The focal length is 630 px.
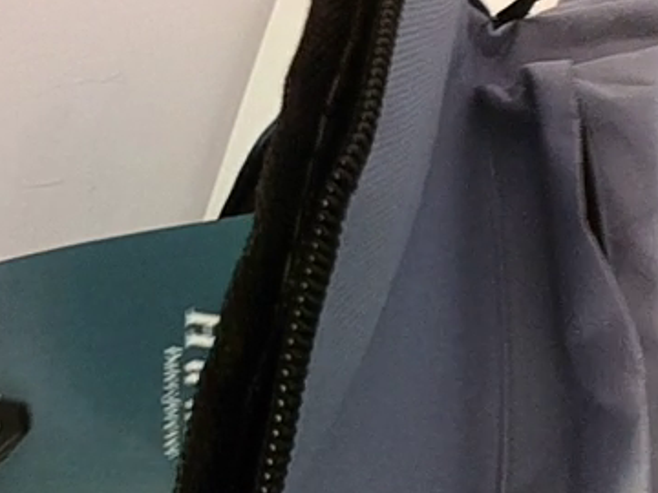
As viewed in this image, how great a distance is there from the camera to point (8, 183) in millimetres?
509

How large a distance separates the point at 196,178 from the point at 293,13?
0.199 metres

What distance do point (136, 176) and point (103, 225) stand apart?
2.30 inches

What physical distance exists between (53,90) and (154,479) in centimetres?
41.1

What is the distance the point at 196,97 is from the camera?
2.041 feet

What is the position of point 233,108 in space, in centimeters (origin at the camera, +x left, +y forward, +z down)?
(9.8, 64.9, -14.6)

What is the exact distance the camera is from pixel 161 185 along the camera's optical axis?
606mm

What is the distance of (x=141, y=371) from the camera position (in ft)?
0.884

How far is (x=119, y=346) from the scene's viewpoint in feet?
0.904

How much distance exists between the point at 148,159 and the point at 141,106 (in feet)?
0.174

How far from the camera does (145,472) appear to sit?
0.830 feet

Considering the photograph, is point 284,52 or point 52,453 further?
point 284,52

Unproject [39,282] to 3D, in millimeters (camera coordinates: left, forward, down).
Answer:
(146, 296, 17)

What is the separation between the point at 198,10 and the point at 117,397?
1.549 feet

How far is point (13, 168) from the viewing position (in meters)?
0.512

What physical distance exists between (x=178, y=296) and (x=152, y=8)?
0.418 meters

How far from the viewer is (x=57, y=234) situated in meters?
0.542

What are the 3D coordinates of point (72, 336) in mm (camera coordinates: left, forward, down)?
(123, 282, 43)

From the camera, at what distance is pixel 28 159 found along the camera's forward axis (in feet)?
1.703
